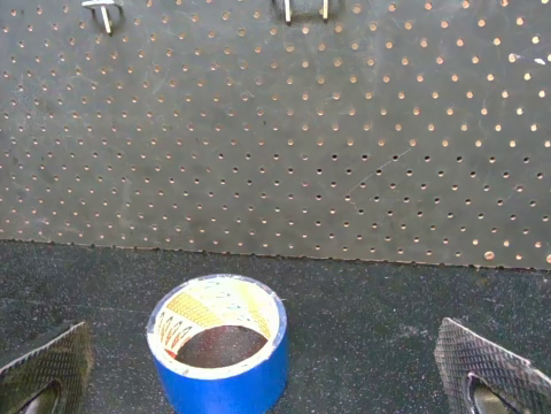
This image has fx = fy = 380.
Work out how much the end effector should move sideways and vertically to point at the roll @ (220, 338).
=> left: 37 mm, then down: 154 mm
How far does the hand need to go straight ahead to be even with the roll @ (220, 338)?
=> 138 mm
